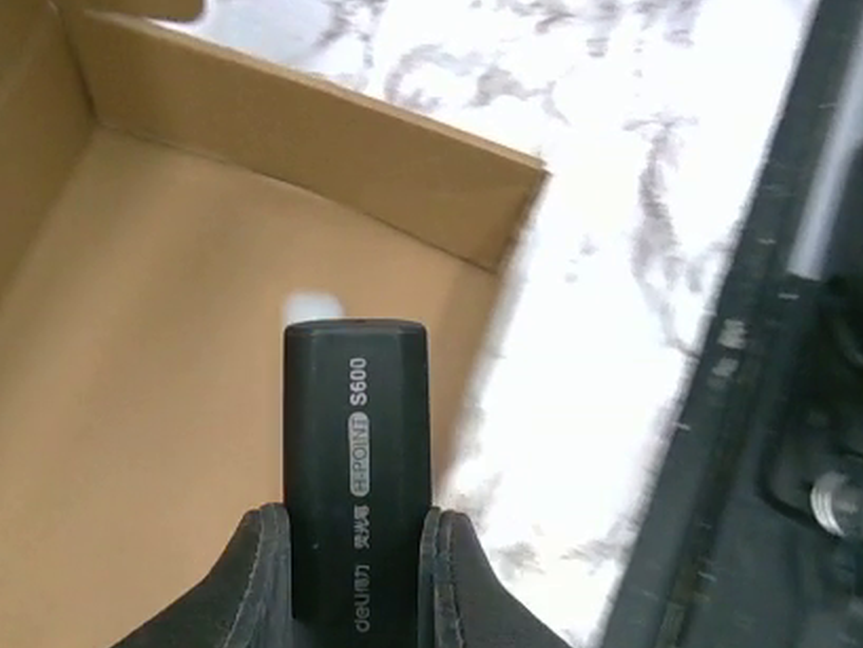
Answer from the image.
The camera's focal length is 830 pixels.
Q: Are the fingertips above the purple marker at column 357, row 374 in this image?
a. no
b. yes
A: a
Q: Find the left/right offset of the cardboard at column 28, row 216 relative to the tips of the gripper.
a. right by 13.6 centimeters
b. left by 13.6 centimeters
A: b
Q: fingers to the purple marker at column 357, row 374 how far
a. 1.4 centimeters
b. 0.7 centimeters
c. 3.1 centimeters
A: c
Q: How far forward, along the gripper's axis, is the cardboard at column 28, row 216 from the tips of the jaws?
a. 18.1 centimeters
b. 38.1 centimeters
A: a
